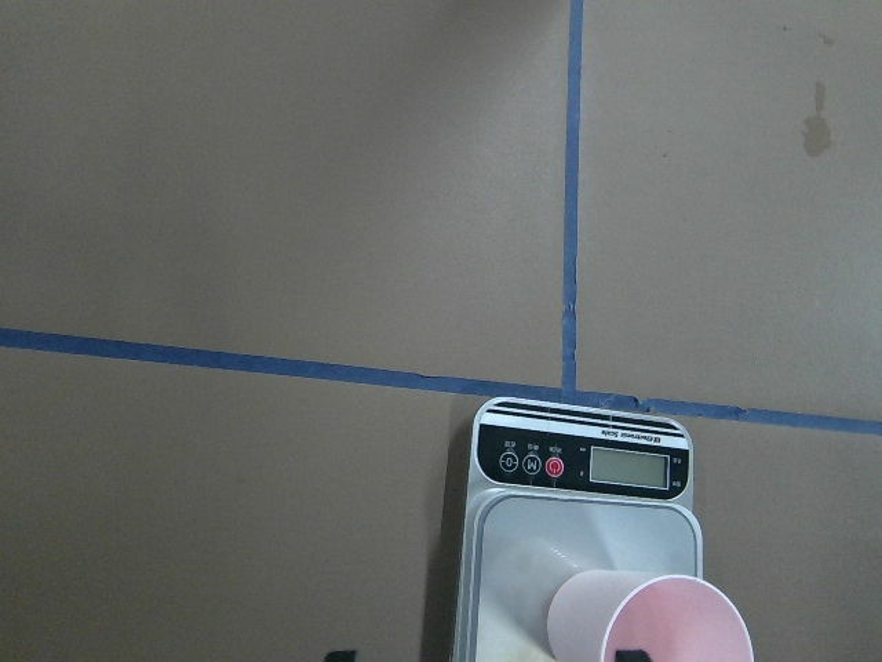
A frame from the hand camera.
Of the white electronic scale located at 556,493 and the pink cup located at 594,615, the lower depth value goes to the pink cup.
